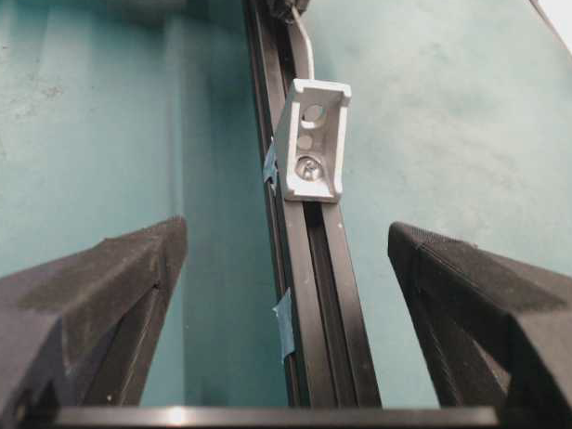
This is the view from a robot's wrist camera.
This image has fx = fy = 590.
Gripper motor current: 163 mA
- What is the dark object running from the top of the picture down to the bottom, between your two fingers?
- It is a long, dark rail with a groove along it.
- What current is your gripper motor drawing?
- 163 mA
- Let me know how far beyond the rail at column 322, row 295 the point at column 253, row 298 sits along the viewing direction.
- By about 3 centimetres.
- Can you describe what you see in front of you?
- I see a dark grooved rail on a worn blue-green surface, with a small silver-white metal piece attached to it, bits of blue tape along its side, and my two dark gripper fingers in the foreground.
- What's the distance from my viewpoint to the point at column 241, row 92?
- Roughly 27 centimetres.
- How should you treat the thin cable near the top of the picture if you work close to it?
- Avoid snagging or pulling it.
